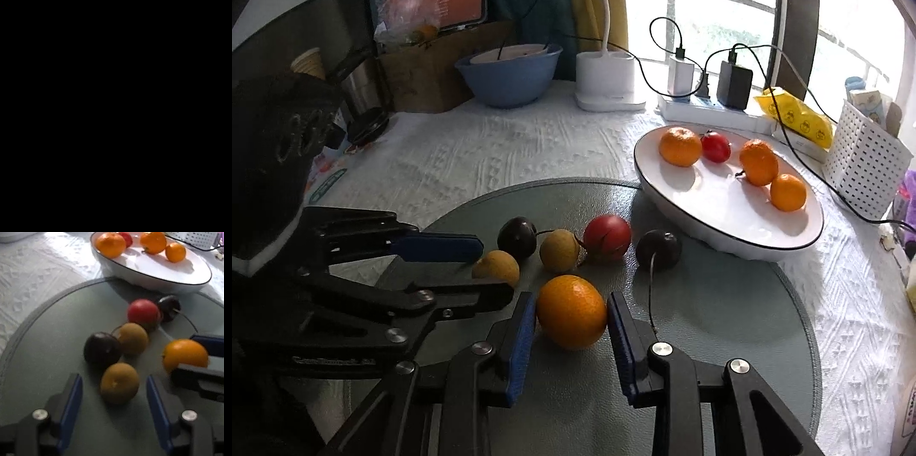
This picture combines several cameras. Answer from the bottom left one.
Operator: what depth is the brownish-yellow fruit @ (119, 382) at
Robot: about 11.6 centimetres
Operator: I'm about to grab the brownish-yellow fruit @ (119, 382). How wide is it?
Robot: about 2.5 centimetres
